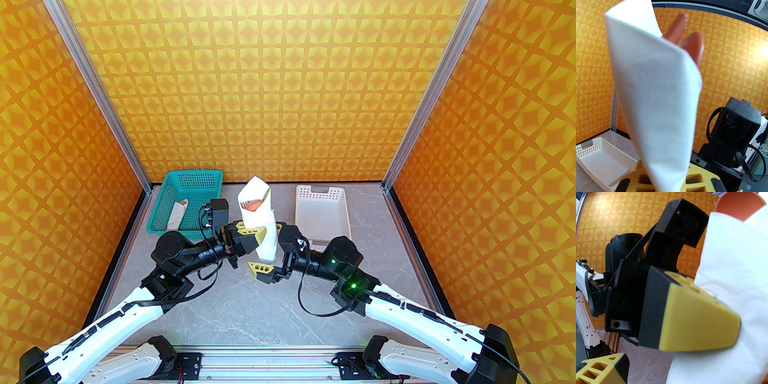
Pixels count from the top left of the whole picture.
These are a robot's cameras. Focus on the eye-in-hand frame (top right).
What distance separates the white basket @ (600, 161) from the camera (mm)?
I'd estimate 480 mm.
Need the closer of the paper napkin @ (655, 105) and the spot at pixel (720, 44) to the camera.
Closer: the paper napkin @ (655, 105)
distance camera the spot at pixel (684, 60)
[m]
Looks like 0.043 m.
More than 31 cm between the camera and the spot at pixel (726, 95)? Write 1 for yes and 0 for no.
1
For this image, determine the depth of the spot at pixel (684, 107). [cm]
Approximately 4.6 cm.
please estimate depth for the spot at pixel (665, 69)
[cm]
About 4.3 cm from the camera.
